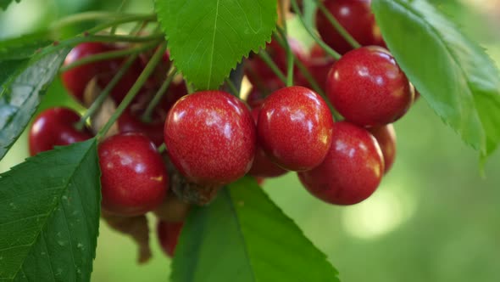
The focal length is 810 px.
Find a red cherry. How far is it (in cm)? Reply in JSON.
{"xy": [210, 138], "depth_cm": 19.2}
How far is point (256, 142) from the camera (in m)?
0.20
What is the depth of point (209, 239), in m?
0.24
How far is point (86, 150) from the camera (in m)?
0.21
